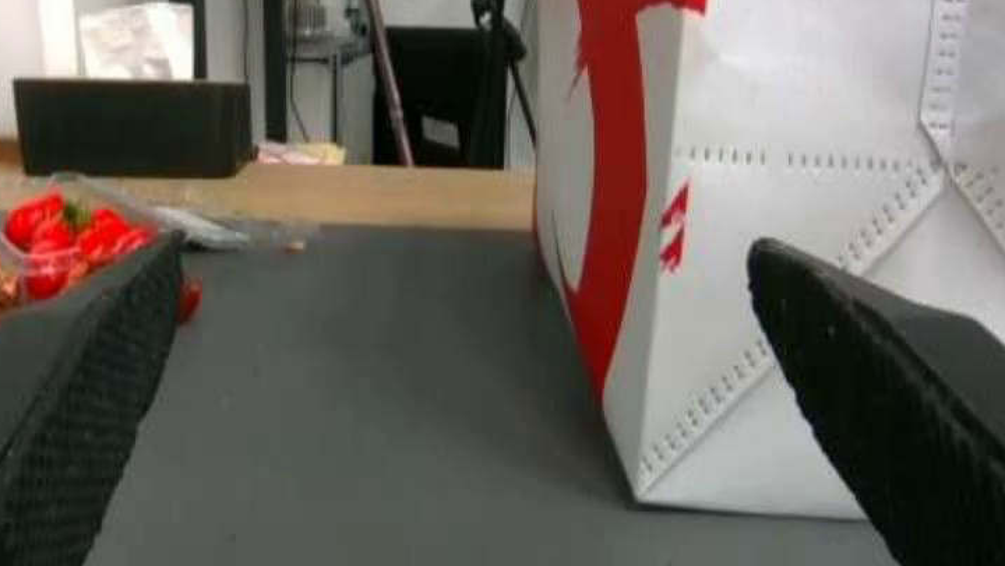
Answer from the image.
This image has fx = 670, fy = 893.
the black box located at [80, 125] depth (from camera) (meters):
0.738
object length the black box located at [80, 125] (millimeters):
251
